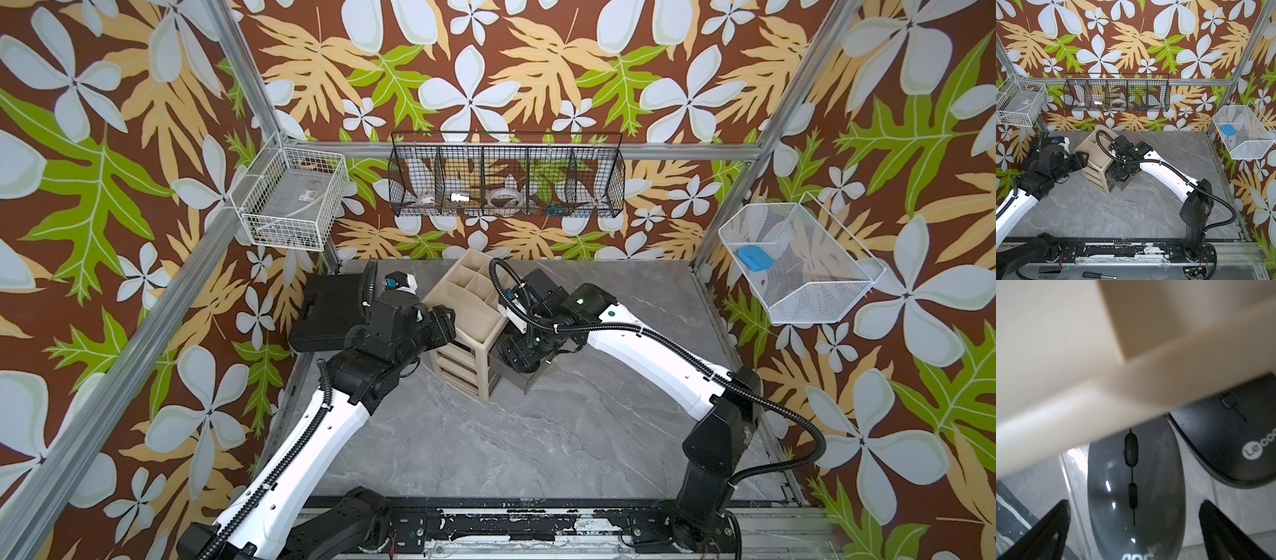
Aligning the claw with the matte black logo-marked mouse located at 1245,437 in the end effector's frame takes 5.7 cm to the right and 4.4 cm up.
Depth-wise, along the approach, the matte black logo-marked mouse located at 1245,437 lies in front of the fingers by 0.7 cm.
